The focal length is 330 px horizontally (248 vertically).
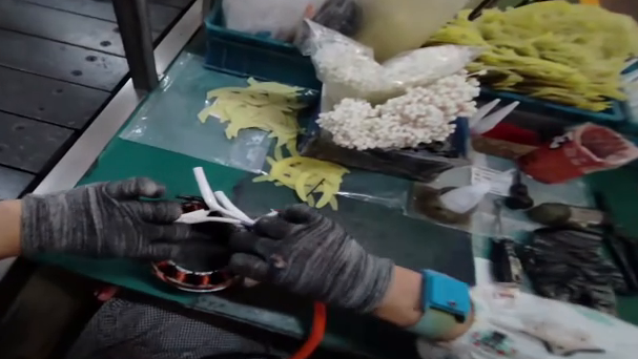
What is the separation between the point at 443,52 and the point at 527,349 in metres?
0.347

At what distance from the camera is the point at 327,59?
37.4 centimetres

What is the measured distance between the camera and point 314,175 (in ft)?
1.529

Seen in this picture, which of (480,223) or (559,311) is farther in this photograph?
(480,223)

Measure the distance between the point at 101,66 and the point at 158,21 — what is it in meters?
0.175

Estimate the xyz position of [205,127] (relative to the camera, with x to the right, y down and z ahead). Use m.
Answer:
(-0.159, -0.101, 0.452)

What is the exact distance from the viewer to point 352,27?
1.565 ft

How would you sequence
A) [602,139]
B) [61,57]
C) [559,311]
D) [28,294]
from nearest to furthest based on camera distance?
[559,311], [28,294], [61,57], [602,139]

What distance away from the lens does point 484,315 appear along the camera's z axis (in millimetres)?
281

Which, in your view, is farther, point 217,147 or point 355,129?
point 217,147

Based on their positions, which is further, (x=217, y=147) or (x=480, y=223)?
(x=480, y=223)

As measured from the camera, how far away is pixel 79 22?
1.597 feet

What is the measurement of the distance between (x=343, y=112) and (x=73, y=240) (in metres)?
0.306

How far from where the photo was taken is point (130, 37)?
13.94 inches

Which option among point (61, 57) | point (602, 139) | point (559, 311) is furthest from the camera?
point (602, 139)

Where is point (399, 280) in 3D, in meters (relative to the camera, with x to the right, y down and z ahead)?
(0.059, 0.106, 0.289)

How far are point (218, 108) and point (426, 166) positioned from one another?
0.304 metres

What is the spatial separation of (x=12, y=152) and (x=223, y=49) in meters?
0.357

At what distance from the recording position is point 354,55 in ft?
1.230

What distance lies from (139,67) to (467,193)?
1.536 feet

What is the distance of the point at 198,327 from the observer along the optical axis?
39.9cm

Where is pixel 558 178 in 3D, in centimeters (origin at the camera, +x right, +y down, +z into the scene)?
(31.1, 0.1, 59.4)

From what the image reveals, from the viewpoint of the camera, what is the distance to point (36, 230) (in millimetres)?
190
